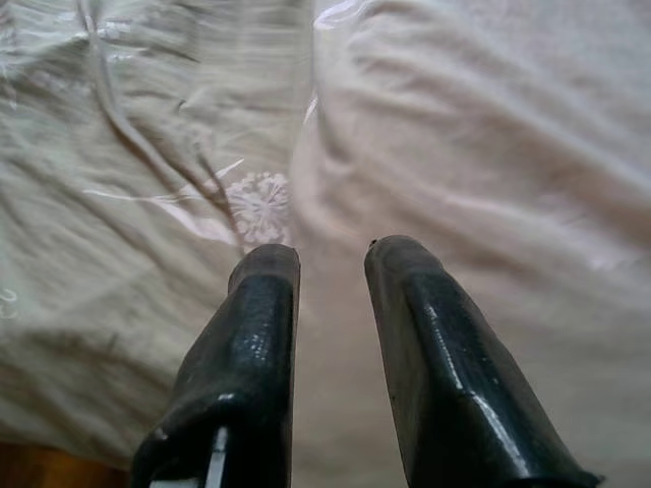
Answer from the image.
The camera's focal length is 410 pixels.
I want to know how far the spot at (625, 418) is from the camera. 15.3 cm
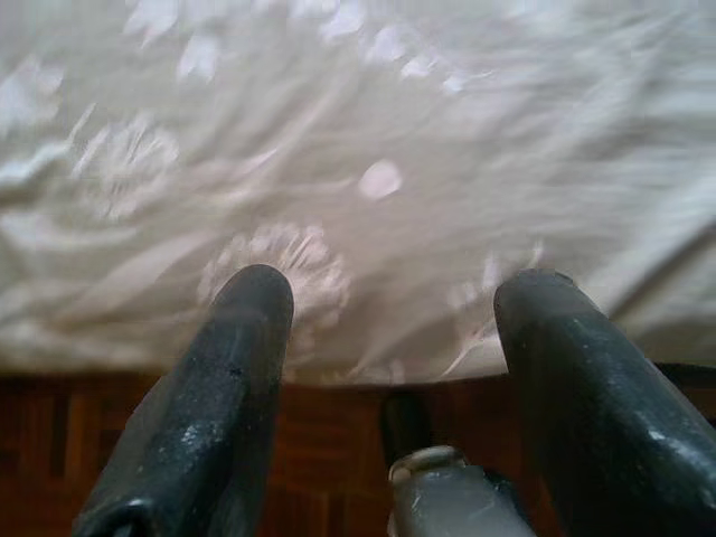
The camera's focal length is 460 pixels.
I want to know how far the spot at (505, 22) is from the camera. 22.3 cm
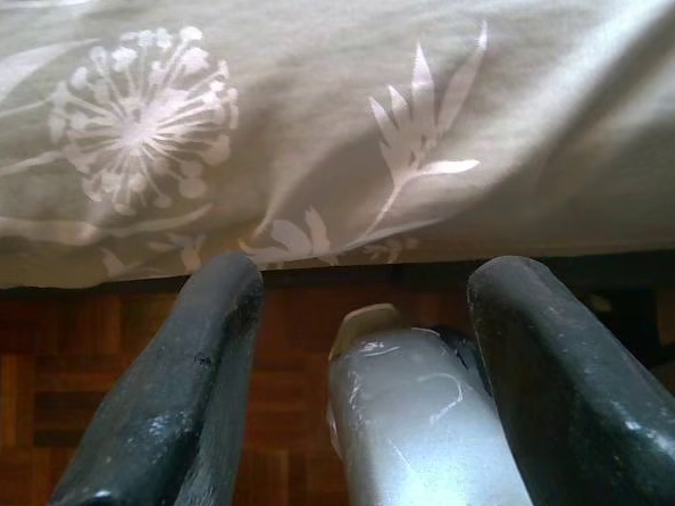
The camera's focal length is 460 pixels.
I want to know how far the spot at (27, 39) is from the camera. 17.5 cm
